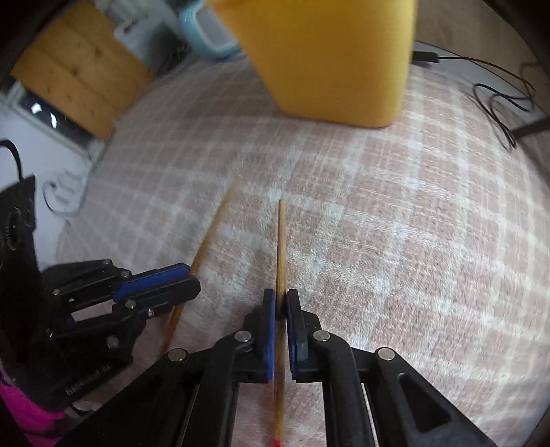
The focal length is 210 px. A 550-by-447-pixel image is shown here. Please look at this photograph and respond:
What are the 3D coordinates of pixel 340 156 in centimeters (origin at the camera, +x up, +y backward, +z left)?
(6.6, -15.4, -5.1)

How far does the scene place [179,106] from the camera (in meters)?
0.268

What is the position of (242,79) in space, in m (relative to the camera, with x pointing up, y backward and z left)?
(0.222, -0.231, 0.048)

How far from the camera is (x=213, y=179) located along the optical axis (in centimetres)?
19.0

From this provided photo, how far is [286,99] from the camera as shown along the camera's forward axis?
157 mm

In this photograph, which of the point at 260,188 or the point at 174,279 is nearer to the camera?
the point at 174,279

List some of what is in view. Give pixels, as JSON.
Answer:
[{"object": "wooden board", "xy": [79, 68]}]

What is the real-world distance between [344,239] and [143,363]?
234 mm

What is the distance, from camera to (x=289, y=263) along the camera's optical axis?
146 millimetres

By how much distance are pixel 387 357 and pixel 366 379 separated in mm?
12

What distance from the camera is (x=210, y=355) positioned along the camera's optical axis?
6.6 centimetres

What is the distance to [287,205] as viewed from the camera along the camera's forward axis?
0.519ft

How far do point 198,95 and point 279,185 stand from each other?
0.239 m

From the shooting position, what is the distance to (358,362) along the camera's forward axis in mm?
66

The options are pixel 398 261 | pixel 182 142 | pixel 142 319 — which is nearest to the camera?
pixel 142 319

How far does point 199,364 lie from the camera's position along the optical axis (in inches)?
2.53

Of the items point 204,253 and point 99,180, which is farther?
point 99,180

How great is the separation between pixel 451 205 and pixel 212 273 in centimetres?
19.5
